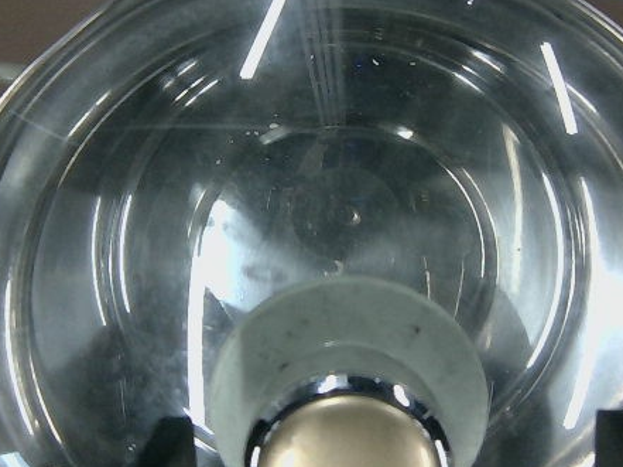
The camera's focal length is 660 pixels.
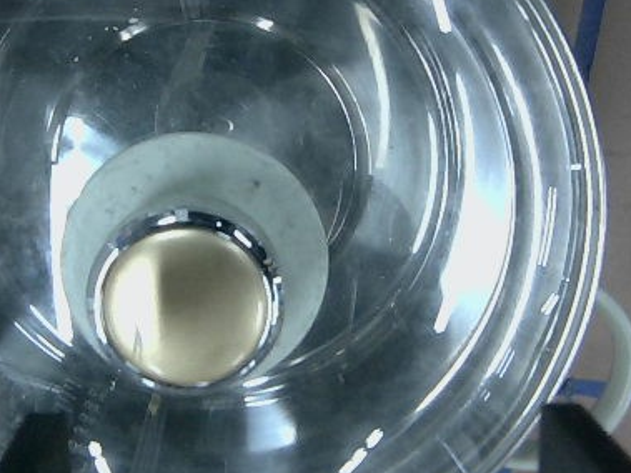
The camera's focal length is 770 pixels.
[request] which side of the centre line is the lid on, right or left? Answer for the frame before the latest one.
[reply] Right
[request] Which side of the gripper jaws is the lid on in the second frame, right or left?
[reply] Left
